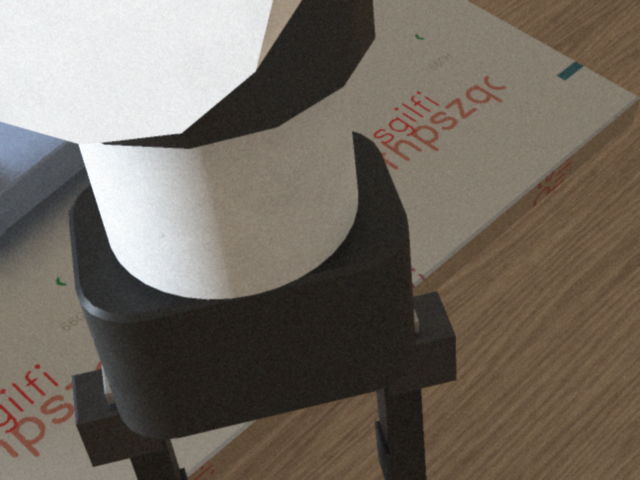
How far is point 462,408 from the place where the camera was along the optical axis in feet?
5.577

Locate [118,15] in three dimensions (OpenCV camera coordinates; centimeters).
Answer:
(-3.4, -3.7, 19.4)

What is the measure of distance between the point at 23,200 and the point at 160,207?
22.83 inches

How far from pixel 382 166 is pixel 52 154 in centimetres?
54.5

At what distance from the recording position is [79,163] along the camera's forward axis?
85.4cm

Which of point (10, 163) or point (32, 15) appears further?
point (10, 163)

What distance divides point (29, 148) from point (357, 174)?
1.962ft

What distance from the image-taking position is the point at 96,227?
12.33 inches

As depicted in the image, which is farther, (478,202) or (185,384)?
(478,202)

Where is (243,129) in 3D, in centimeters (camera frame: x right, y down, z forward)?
(-1.6, -2.3, 24.1)

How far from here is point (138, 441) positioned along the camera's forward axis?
352mm

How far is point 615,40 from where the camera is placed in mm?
2268

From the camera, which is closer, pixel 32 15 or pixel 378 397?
pixel 32 15

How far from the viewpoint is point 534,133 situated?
89.3cm

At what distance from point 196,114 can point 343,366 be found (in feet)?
0.425

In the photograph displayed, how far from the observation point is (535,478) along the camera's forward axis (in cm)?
162.5

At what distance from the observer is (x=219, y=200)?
263mm

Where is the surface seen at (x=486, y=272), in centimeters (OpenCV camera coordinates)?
(26.7, 5.2, 187.2)

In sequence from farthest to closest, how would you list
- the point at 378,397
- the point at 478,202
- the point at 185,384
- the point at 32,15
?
the point at 478,202 → the point at 378,397 → the point at 185,384 → the point at 32,15

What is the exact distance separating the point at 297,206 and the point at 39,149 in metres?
0.632

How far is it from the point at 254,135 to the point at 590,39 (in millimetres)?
2119

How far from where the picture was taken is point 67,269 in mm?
796

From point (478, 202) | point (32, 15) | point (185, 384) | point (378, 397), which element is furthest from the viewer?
point (478, 202)
